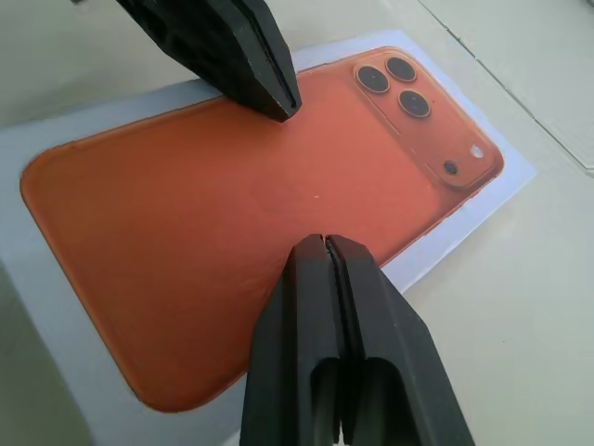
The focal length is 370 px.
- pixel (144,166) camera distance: 10 centimetres.
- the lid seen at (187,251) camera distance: 9 centimetres.
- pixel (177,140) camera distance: 11 centimetres.
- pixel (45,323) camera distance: 8 centimetres.
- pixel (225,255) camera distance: 10 centimetres.
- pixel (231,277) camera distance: 10 centimetres.
